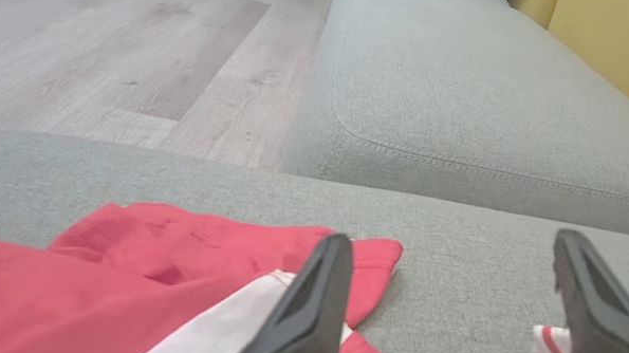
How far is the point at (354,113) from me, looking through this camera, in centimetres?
55.7 cm.
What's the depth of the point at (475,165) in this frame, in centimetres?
51.2 cm.
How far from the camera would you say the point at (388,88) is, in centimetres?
59.4 cm.
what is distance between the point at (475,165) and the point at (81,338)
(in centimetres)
41.5 cm.
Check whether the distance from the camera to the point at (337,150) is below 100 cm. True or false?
True.
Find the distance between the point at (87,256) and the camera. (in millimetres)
218 mm.
